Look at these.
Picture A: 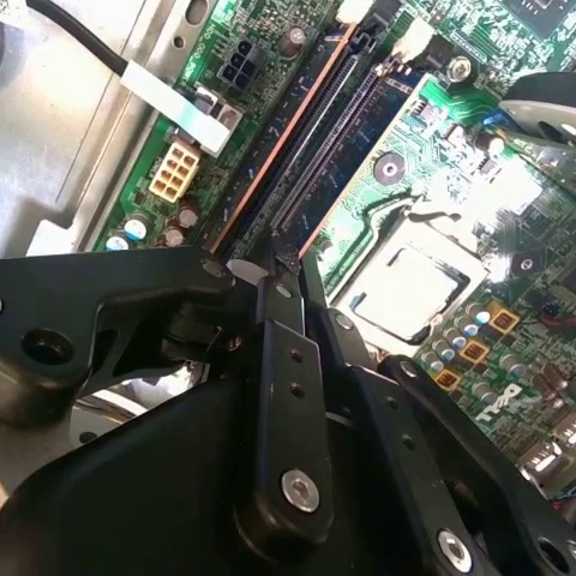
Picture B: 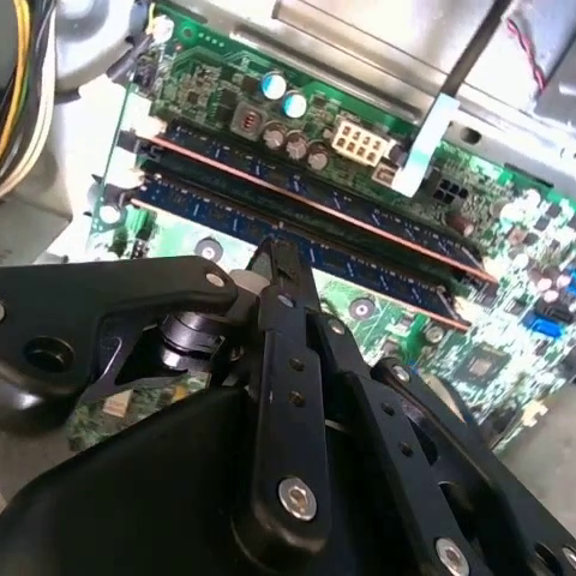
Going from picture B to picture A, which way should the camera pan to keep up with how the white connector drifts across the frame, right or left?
Left
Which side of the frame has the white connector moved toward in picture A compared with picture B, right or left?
Left
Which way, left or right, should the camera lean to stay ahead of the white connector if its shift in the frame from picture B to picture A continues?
Left
